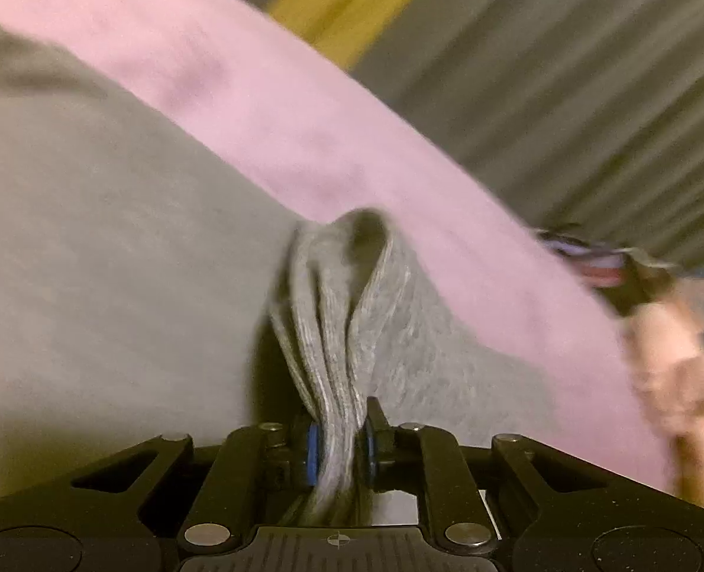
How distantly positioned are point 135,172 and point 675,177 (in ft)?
4.624

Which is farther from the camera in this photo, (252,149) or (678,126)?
(678,126)

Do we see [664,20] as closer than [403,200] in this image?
No

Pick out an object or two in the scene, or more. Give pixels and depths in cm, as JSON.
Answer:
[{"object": "grey pants", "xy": [39, 240], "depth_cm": 14.9}, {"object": "pale plush toy", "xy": [690, 376], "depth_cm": 56.7}, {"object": "pink bedcover", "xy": [229, 86], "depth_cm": 31.0}]

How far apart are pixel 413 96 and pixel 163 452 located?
44.79 inches

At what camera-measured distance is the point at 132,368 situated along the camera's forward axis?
0.159 metres

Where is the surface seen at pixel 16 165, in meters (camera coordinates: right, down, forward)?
(-0.143, -0.054, 0.148)

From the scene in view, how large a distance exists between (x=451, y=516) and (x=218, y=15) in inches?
17.42

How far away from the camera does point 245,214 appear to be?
0.219 meters

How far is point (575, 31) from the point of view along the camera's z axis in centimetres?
87.8

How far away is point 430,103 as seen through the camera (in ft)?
3.558

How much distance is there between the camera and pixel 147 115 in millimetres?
193

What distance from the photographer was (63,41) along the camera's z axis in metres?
0.222

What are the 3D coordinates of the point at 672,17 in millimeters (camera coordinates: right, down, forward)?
(824, -702, 766)

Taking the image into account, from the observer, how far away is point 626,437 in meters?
0.502

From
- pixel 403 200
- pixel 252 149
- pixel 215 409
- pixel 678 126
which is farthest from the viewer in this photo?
pixel 678 126

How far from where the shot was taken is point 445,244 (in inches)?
15.72

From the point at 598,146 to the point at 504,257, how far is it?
0.877 m
